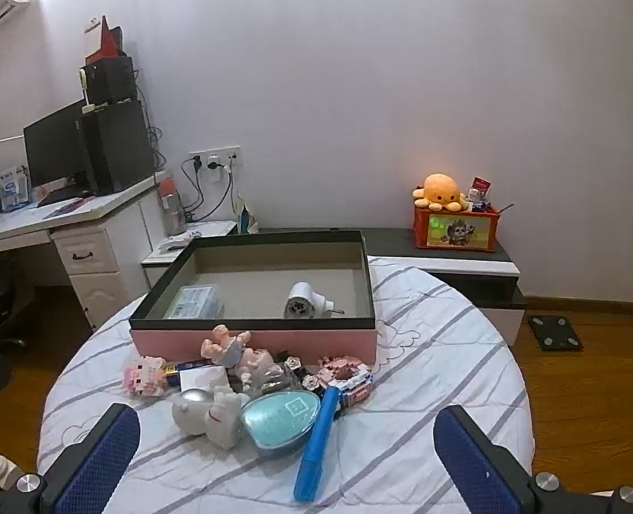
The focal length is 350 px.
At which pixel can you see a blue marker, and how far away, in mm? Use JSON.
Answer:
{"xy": [316, 445], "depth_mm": 248}

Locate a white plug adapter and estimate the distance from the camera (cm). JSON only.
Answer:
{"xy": [305, 300], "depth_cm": 38.7}

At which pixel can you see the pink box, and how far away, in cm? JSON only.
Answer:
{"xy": [250, 342], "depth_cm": 35.5}

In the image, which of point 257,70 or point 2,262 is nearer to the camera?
point 257,70

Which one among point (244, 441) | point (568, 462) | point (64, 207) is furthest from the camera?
point (64, 207)

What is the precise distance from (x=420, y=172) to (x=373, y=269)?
101.7 centimetres

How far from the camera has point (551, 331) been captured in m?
1.386

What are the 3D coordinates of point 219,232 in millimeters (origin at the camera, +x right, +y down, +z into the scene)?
(-419, -113, 1497)

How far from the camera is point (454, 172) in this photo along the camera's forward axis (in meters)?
1.402

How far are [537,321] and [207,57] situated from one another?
1.915 meters

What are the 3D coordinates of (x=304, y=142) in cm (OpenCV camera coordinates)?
(-4.3, -48.4, 143.1)

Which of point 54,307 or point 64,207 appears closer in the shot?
point 64,207

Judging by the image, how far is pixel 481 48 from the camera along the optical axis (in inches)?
45.44

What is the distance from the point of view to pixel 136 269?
129.1 centimetres

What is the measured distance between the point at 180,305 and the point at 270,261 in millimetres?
185

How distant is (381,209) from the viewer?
1.511m

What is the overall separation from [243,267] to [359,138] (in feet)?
3.338

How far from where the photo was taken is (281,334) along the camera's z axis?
1.149ft

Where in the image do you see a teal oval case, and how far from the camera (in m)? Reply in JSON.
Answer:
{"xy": [281, 418], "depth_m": 0.270}

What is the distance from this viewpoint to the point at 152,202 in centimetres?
140.9

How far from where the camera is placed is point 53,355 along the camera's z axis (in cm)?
143.0
